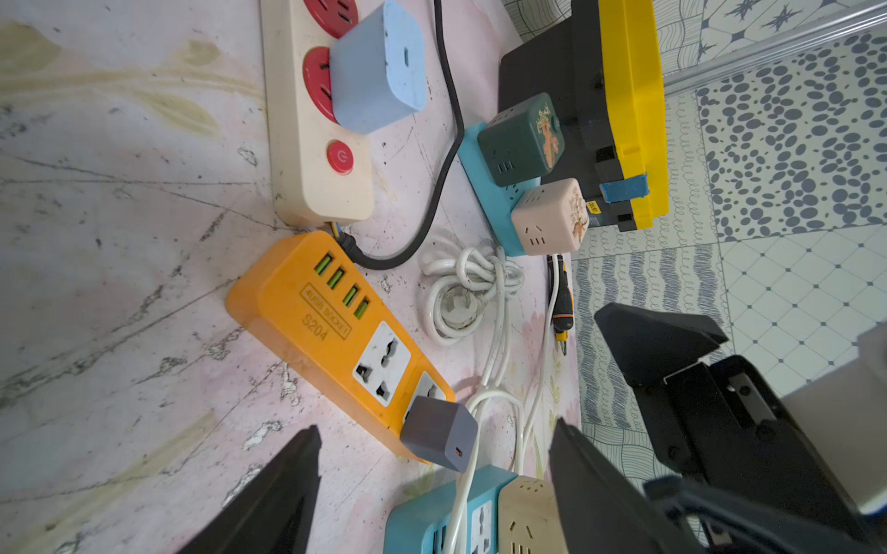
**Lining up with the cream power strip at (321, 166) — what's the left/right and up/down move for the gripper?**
left 5.9 centimetres and up 6.0 centimetres

